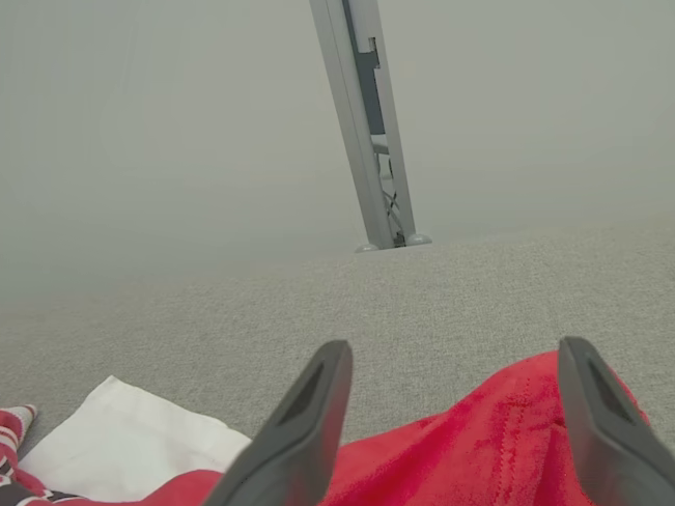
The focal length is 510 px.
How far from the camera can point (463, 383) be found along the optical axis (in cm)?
25.4

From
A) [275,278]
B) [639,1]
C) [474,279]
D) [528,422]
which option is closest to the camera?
[528,422]

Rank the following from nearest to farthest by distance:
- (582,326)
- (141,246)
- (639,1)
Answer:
(582,326) → (639,1) → (141,246)

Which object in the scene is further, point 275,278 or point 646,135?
point 646,135

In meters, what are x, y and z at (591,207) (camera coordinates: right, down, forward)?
(0.354, -0.067, 0.676)

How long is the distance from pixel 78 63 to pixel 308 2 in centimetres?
28.1

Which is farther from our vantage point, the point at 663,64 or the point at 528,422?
the point at 663,64

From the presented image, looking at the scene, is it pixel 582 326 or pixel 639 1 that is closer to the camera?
pixel 582 326

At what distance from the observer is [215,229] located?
766 millimetres

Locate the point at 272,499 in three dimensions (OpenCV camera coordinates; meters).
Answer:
(-0.009, 0.033, 0.069)

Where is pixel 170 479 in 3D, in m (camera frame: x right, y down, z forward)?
(-0.075, 0.103, 0.241)

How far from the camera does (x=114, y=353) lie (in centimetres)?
36.5

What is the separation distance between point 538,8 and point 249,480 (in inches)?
25.69

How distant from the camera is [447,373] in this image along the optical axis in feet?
0.867

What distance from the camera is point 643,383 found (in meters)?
0.224

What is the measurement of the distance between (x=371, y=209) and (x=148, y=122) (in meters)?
0.292

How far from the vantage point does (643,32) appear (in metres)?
0.574

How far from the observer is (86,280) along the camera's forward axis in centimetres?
82.7

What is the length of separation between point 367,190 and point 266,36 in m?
0.214

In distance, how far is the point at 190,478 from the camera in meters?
0.219

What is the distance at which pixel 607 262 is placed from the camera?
0.340 metres

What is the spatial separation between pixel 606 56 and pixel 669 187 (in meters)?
0.203

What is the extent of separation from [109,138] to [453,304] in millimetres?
558
